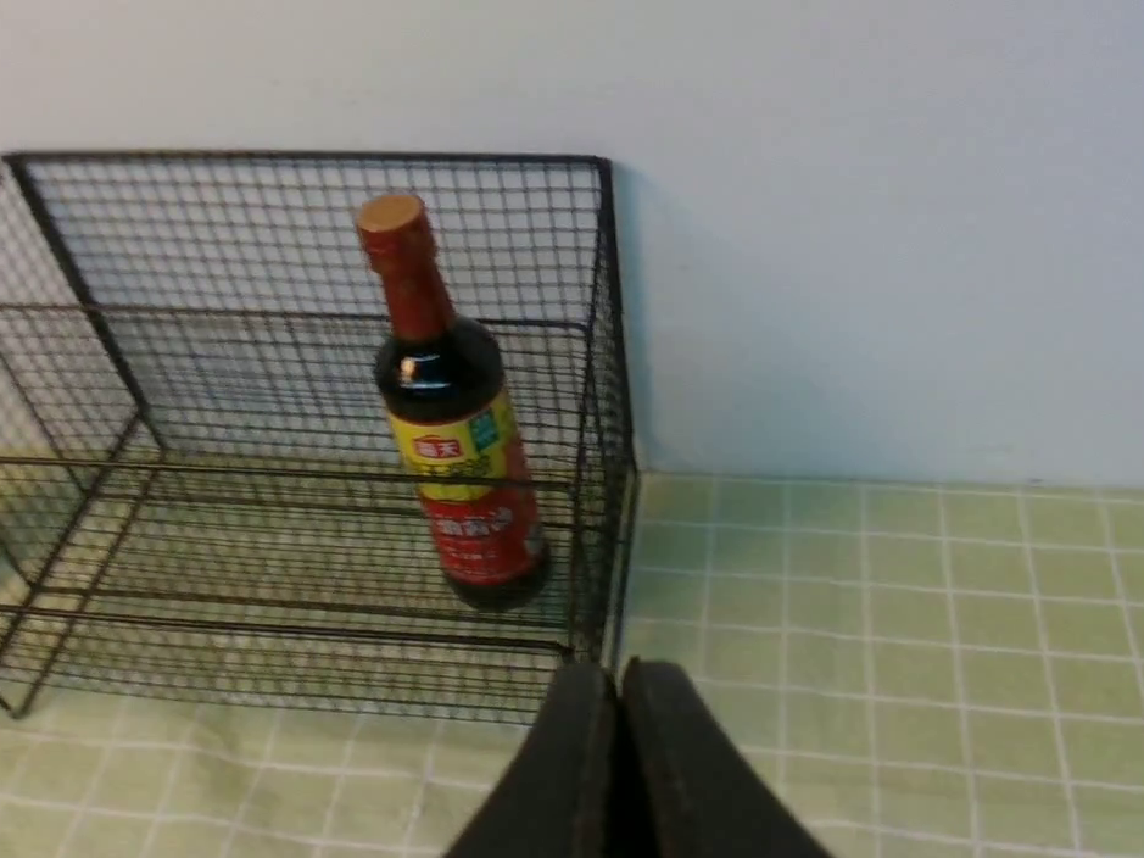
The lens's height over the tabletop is 54 cm.
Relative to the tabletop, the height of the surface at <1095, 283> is 16 cm.
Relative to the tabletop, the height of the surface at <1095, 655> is 0 cm.
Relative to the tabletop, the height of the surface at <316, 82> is 30 cm.
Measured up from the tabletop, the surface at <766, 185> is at 23 cm.
